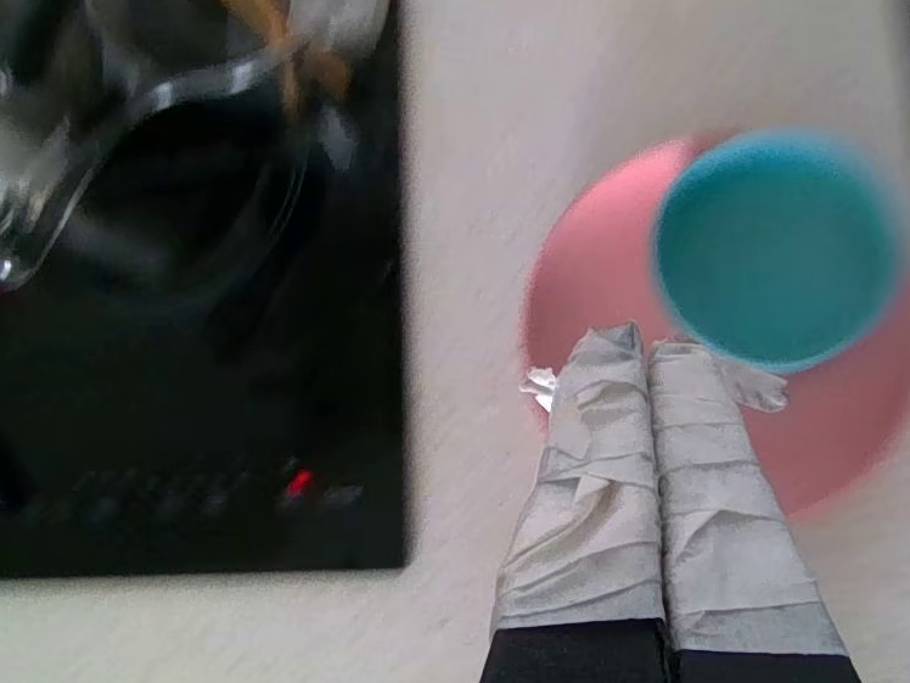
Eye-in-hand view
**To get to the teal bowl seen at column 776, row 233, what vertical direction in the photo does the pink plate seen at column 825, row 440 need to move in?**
up

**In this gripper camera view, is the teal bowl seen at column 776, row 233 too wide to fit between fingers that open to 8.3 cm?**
yes

